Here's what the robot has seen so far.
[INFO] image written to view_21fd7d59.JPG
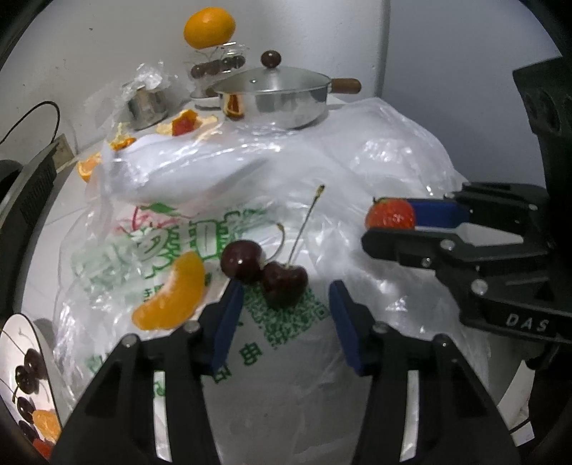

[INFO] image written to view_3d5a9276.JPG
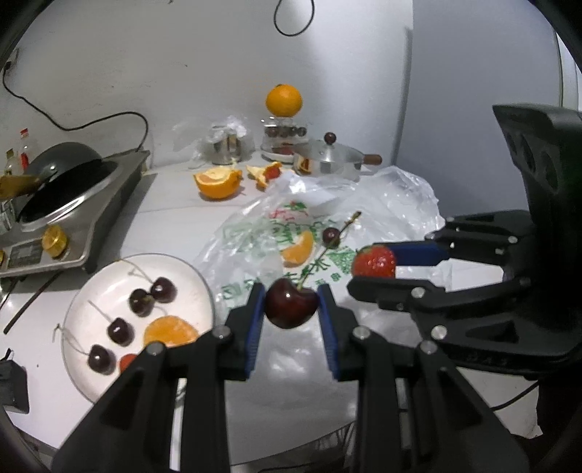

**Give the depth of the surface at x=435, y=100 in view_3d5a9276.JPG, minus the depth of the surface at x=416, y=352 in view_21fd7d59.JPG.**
382 mm

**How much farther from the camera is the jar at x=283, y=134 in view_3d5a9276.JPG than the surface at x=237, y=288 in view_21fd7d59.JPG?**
438 mm

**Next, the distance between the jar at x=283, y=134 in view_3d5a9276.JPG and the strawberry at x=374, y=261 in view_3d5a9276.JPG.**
roughly 507 mm

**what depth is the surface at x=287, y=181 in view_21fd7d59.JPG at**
roughly 139 mm

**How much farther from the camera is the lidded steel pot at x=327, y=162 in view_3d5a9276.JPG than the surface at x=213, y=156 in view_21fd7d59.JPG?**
316 mm

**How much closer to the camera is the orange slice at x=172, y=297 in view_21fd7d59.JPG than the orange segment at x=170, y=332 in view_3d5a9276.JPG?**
48 mm

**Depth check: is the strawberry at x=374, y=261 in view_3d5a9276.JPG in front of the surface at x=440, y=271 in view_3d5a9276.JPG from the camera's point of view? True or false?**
true

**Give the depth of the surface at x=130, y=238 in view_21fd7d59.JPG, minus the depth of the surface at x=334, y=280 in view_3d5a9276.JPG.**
-130 mm

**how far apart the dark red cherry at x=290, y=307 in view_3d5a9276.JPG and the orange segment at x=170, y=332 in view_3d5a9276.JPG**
roughly 128 mm

